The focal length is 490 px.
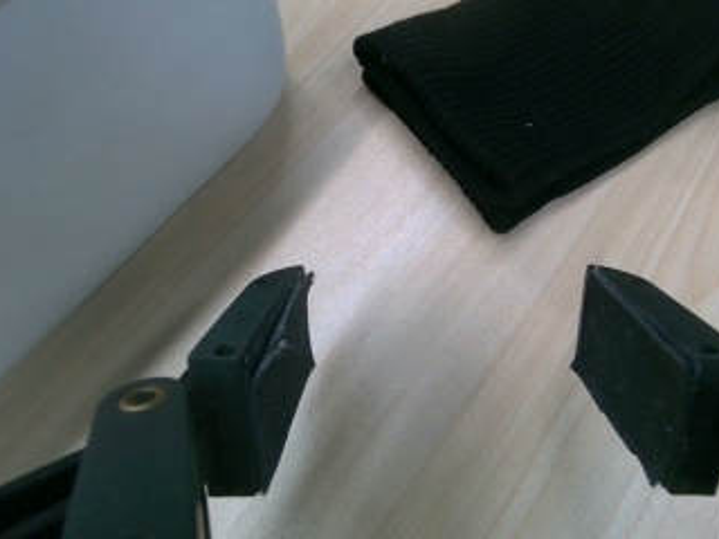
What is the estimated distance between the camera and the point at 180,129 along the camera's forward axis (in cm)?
12.2

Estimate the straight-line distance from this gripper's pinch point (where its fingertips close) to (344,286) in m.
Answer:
0.035

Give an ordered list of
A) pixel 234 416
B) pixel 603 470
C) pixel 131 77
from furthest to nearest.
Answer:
pixel 603 470, pixel 131 77, pixel 234 416

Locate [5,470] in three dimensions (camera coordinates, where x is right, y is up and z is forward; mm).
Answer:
(-87, -49, 126)

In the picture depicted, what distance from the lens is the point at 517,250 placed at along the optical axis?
0.142 m

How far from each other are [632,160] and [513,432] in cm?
9.5

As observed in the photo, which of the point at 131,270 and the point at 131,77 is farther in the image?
the point at 131,270

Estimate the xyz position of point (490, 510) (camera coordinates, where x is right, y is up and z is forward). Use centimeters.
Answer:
(3.3, -6.0, 11.9)

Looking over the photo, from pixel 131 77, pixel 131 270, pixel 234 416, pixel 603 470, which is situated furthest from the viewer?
pixel 131 270

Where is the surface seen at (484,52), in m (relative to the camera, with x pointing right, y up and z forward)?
(0.039, 0.068, 0.151)

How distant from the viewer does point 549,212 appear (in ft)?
0.477

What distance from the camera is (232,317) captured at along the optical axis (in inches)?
3.19

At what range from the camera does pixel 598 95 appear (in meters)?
0.148

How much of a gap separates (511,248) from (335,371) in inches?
2.45

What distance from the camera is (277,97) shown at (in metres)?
0.149

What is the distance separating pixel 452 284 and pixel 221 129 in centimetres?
7.7

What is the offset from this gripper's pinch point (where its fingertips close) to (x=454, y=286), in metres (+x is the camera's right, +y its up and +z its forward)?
(0.009, 0.003, 0.026)

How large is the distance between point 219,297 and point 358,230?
44 mm

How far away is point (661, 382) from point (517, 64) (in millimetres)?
116

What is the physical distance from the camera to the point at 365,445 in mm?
125

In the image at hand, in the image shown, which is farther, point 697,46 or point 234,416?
point 697,46

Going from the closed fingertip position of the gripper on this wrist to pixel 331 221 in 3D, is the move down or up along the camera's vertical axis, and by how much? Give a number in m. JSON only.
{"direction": "up", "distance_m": 0.022}

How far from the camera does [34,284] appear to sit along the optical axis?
0.115 m

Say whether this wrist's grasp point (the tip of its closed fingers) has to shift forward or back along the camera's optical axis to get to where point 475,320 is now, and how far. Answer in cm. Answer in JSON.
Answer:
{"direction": "forward", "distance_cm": 2.3}

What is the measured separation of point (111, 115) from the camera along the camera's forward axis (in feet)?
0.332

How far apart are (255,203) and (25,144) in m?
0.065

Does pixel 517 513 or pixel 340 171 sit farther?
pixel 340 171
